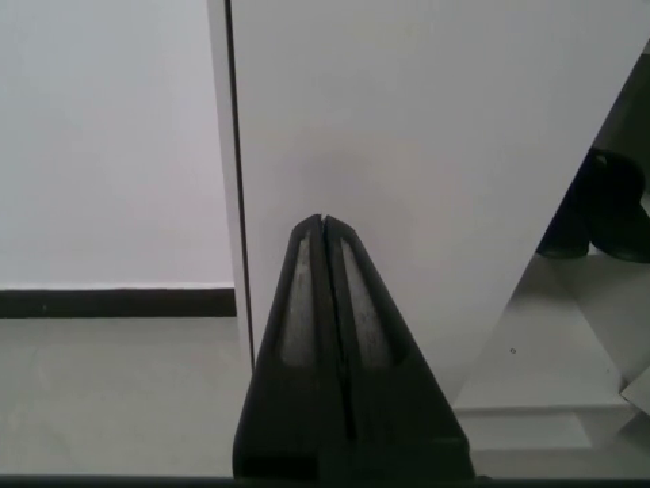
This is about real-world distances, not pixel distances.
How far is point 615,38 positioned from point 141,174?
1.813 ft

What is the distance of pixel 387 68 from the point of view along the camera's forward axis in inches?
10.48

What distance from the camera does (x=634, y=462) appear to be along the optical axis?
70.1 cm

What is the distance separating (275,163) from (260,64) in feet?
0.217

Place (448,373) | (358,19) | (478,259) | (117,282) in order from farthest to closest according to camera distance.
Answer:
(117,282) → (448,373) → (478,259) → (358,19)

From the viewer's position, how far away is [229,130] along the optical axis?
0.903 feet

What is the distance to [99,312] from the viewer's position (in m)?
0.781

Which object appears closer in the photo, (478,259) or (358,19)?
(358,19)

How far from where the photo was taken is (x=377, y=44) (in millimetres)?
256

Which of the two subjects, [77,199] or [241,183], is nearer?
[241,183]

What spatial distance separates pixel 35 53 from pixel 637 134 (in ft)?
2.507

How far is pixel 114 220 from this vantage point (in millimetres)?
665

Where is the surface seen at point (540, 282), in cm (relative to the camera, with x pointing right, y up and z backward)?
(34.8, -6.3, -74.7)

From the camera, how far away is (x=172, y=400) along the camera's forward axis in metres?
0.700

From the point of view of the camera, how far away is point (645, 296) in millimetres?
592

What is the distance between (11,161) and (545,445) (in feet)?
2.911

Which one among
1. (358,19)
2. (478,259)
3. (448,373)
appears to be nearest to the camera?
(358,19)

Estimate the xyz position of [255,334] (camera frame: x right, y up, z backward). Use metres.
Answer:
(-0.066, -0.085, -0.411)

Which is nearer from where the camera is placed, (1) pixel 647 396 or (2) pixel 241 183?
(2) pixel 241 183

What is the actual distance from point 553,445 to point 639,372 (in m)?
0.179

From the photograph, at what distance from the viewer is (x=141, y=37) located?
497 millimetres

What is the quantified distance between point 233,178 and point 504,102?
18.2cm

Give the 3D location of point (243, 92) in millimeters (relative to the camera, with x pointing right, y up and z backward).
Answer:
(-49, 90, -262)
